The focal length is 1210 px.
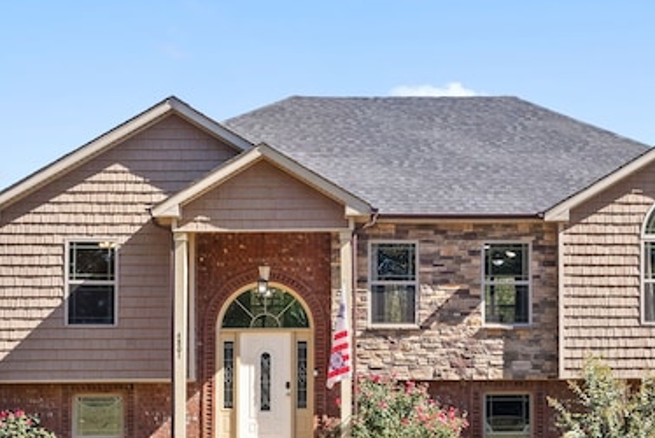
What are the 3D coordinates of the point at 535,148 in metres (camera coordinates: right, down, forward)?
(4.34, -1.49, 25.21)

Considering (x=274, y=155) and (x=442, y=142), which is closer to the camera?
(x=274, y=155)

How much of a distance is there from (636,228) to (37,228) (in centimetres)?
1107

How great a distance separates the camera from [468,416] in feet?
73.9

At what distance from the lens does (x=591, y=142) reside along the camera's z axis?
25.6 meters

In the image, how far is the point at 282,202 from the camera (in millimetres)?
21423

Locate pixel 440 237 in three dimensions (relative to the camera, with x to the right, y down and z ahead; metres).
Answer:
(2.11, 0.34, 22.65)

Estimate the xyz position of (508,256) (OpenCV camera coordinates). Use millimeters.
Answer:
(3416, 709, 22721)

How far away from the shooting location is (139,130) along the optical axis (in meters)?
22.8

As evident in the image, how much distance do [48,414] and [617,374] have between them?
34.6ft

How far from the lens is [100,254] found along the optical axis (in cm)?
2284

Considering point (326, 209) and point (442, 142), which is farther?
point (442, 142)

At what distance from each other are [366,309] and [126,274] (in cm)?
446

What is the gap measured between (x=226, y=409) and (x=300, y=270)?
2905 millimetres

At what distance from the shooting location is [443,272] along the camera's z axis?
74.1 ft

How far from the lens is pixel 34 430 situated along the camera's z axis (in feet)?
72.8

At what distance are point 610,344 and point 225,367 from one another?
23.5 ft

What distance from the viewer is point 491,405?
74.5ft

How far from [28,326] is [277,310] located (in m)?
4.53

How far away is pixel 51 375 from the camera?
73.9ft
